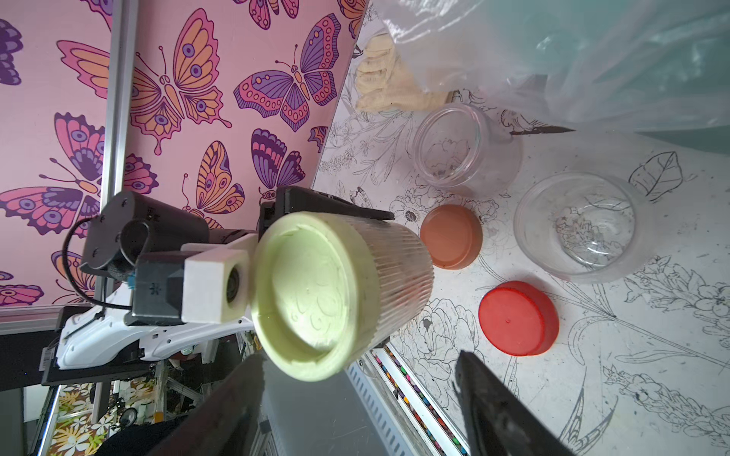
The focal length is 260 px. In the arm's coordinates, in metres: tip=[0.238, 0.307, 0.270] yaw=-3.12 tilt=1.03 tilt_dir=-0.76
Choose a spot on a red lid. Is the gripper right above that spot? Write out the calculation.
Red lid: pixel (518, 315)
Going straight down, the gripper lands at: (556, 312)
Offset right in the image ≈ -0.027 m
Offset up in the image ≈ -0.004 m
Image right, in the arm's axes = (cos(yaw), sin(yaw)) = (cos(-3.12), sin(-3.12)) = (-1.000, -0.022)
Image up, in the arm's axes = (-sin(yaw), cos(yaw)) = (0.022, -1.000)
Move = offset right * image right + offset up * image up = -0.027 * (-1.000, -0.022) + (-0.004) * (0.022, -1.000) = (0.027, 0.005) m
New position = tip + move = (0.238, 0.307) + (0.027, 0.005) = (0.265, 0.312) m
Distance to move = sqrt(0.027^2 + 0.005^2) = 0.027 m
Lined up (within 0.02 m)? 0.027 >= 0.02, so no
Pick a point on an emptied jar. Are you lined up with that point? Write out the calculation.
Emptied jar: pixel (467, 154)
Going straight down, the gripper lands at: (556, 312)
Offset right in the image ≈ -0.034 m
Offset up in the image ≈ 0.140 m
Image right, in the arm's axes = (cos(yaw), sin(yaw)) = (cos(-3.12), sin(-3.12)) = (-1.000, -0.022)
Image up, in the arm's axes = (-sin(yaw), cos(yaw)) = (0.022, -1.000)
Move = offset right * image right + offset up * image up = -0.034 * (-1.000, -0.022) + 0.140 * (0.022, -1.000) = (0.037, -0.139) m
New position = tip + move = (0.238, 0.307) + (0.037, -0.139) = (0.275, 0.168) m
Distance to move = sqrt(0.037^2 + (-0.139)^2) = 0.144 m
Lined up (within 0.02 m)? 0.144 >= 0.02, so no
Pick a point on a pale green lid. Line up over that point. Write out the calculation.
Pale green lid: pixel (315, 304)
Going straight down, the gripper lands at: (556, 312)
Offset right in the image ≈ -0.037 m
Offset up in the image ≈ 0.018 m
Image right, in the arm's axes = (cos(yaw), sin(yaw)) = (cos(-3.12), sin(-3.12)) = (-1.000, -0.022)
Image up, in the arm's axes = (-sin(yaw), cos(yaw)) = (0.022, -1.000)
Move = offset right * image right + offset up * image up = -0.037 * (-1.000, -0.022) + 0.018 * (0.022, -1.000) = (0.037, -0.017) m
New position = tip + move = (0.238, 0.307) + (0.037, -0.017) = (0.275, 0.290) m
Distance to move = sqrt(0.037^2 + (-0.017)^2) = 0.041 m
Already lined up (within 0.02 m)? 0.041 >= 0.02, so no
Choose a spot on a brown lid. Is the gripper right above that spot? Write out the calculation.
Brown lid: pixel (449, 228)
Going straight down, the gripper lands at: (556, 312)
Offset right in the image ≈ -0.104 m
Offset up in the image ≈ 0.089 m
Image right, in the arm's axes = (cos(yaw), sin(yaw)) = (cos(-3.12), sin(-3.12)) = (-1.000, -0.022)
Image up, in the arm's axes = (-sin(yaw), cos(yaw)) = (0.022, -1.000)
Move = offset right * image right + offset up * image up = -0.104 * (-1.000, -0.022) + 0.089 * (0.022, -1.000) = (0.106, -0.087) m
New position = tip + move = (0.238, 0.307) + (0.106, -0.087) = (0.344, 0.220) m
Distance to move = sqrt(0.106^2 + (-0.087)^2) = 0.137 m
Lined up (within 0.02 m)? 0.137 >= 0.02, so no
